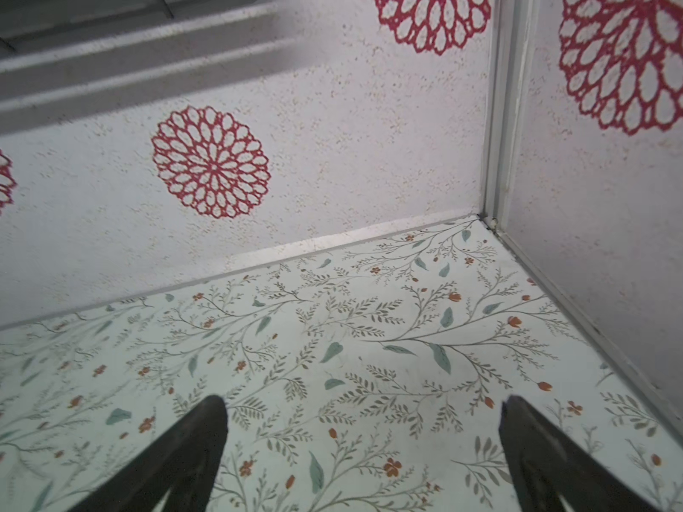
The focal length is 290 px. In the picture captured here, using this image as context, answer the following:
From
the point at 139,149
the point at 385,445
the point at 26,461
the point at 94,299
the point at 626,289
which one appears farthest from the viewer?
the point at 94,299

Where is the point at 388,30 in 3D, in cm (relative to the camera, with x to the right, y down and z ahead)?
(6.5, -28.8, 37.9)

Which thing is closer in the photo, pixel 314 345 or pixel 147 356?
pixel 314 345

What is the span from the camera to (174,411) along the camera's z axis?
349 millimetres

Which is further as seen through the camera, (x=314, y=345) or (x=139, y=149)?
(x=139, y=149)

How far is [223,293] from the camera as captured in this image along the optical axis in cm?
49.3

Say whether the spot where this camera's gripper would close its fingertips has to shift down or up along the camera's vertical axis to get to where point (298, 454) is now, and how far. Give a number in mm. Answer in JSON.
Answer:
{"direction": "down", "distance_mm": 128}

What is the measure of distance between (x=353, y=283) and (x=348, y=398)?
0.550ft

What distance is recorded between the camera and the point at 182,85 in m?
0.41

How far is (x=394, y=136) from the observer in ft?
1.50

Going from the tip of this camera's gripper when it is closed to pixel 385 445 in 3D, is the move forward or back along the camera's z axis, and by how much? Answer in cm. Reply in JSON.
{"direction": "forward", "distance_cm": 17.2}

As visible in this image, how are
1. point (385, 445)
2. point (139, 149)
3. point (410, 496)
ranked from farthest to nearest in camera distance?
point (139, 149) > point (385, 445) > point (410, 496)

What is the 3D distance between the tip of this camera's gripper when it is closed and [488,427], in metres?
0.23

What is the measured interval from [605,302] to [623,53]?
0.828ft

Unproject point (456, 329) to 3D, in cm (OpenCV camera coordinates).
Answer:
(14.0, 8.3, 33.8)

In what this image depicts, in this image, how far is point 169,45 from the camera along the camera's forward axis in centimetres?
37.9

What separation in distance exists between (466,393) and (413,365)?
60mm

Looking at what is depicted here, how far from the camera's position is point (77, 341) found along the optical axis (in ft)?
1.59

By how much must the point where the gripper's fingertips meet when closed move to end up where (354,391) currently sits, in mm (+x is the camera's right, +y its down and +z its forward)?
(9, 89, 218)

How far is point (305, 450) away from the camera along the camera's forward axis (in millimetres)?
282

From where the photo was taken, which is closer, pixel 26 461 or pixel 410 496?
pixel 410 496

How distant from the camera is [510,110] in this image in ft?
1.33

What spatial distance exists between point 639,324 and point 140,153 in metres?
0.68

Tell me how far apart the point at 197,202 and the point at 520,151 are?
53.1cm

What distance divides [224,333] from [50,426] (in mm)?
204

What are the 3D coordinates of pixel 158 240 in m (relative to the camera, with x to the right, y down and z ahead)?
(-0.321, -0.026, 0.535)

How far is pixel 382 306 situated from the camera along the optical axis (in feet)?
1.29
